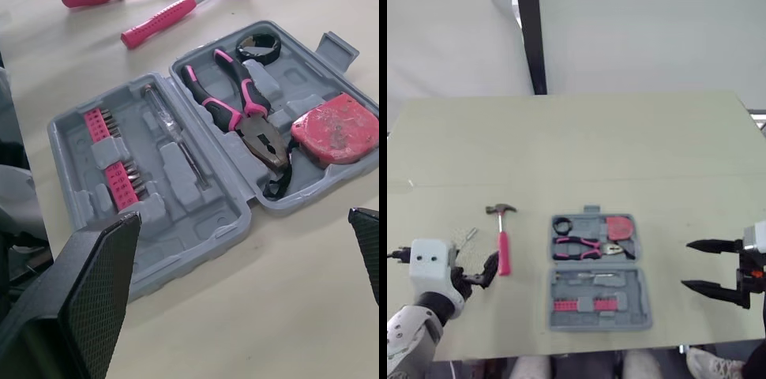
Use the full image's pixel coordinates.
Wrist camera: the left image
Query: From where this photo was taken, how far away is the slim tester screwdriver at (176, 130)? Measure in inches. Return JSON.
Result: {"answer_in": 10.8}
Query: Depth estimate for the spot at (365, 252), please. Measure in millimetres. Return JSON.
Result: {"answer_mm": 90}
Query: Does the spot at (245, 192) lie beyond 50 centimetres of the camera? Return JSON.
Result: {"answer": false}
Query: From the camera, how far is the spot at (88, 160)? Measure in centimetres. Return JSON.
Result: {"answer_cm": 28.4}
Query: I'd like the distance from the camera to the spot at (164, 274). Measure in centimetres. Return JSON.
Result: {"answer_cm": 20.1}
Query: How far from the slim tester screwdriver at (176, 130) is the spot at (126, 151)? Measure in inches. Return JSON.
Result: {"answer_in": 1.8}
